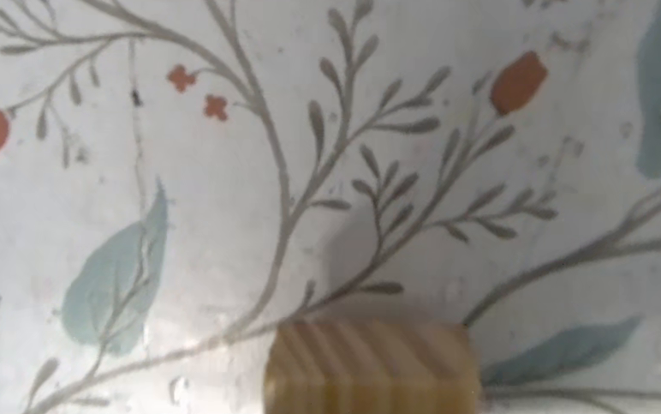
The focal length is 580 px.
How do point (463, 306) and the tan block near (372, 375) compare, which is closer to the camera?

Going with the tan block near (372, 375).

How far into the scene is point (46, 320), counting from the camera? (Unit: millimetres)

Maybe 108 mm.

What is the distance between the camera and point (125, 87)? (Unit: millimetres)

That's 93 mm.

If I'm looking through this camera, how far away is point (494, 306)? (Unit: millimetres)

The depth is 100 mm.

Looking at this photo, what's the depth of point (429, 306)? (Unit: millimetres)

Roughly 101 mm from the viewpoint.

